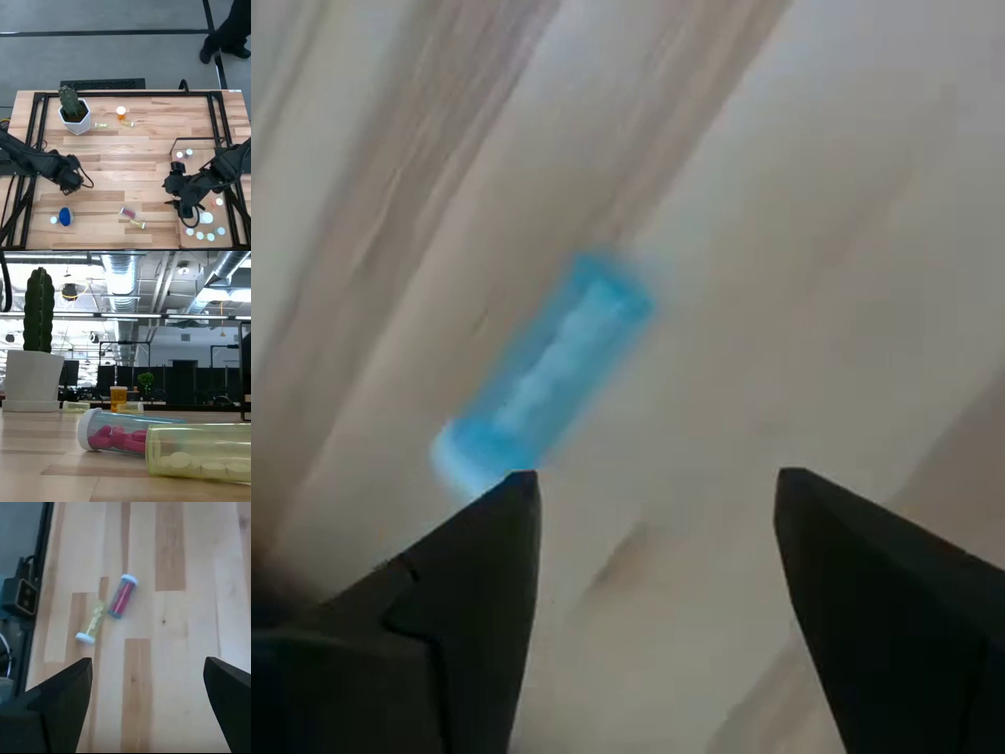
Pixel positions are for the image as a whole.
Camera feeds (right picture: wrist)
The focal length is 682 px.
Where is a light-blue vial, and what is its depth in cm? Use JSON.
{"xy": [549, 388], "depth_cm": 17.9}
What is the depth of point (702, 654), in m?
0.194
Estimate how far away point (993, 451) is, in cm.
16.3
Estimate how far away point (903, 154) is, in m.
0.148
